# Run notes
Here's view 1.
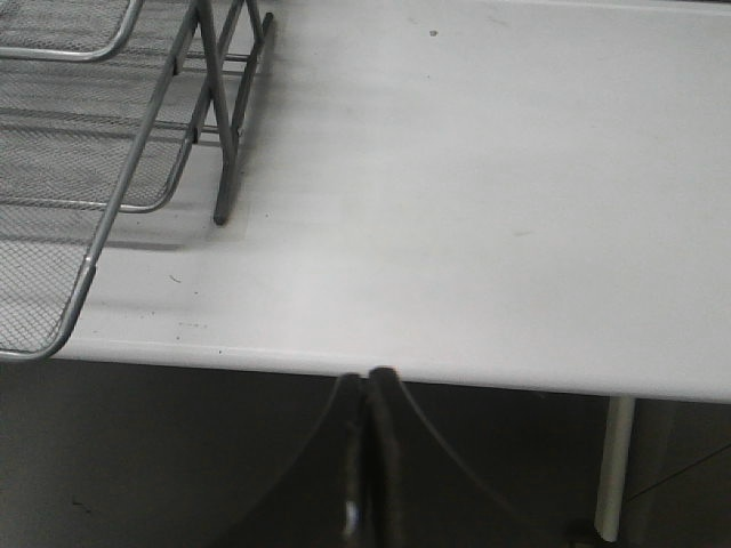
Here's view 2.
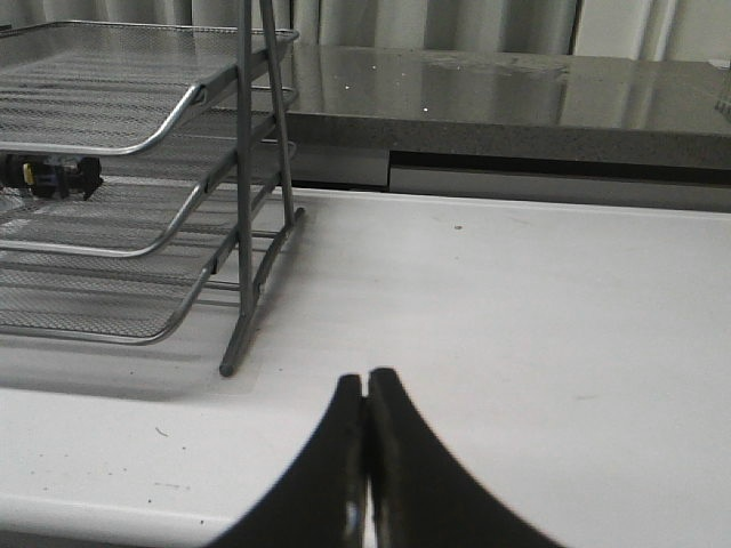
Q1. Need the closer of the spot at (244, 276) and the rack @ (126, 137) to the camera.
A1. the rack @ (126, 137)

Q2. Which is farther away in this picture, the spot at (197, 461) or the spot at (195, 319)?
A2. the spot at (195, 319)

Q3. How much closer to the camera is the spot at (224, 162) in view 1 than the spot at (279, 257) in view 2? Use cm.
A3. 7.6 cm

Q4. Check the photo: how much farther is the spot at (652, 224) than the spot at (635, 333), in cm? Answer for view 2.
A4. approximately 18.4 cm

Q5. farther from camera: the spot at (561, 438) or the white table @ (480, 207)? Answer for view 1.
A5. the spot at (561, 438)

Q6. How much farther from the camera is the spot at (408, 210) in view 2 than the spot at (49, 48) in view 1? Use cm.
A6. 33.5 cm

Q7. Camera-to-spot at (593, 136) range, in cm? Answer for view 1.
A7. approximately 52.3 cm

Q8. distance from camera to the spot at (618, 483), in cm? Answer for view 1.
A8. approximately 87.4 cm

